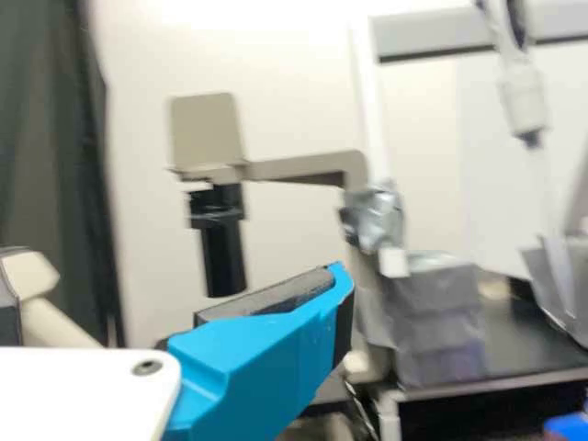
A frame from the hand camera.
depth separation the point at (x=454, y=376) to the point at (x=451, y=162) (inches)	29
the point at (x=299, y=150) camera depth (inches)	43
distance from camera to the point at (x=121, y=314) (inches)	44
the point at (x=96, y=179) distance from lens (inches)	42
measured depth of the point at (x=234, y=17) (inches)	43
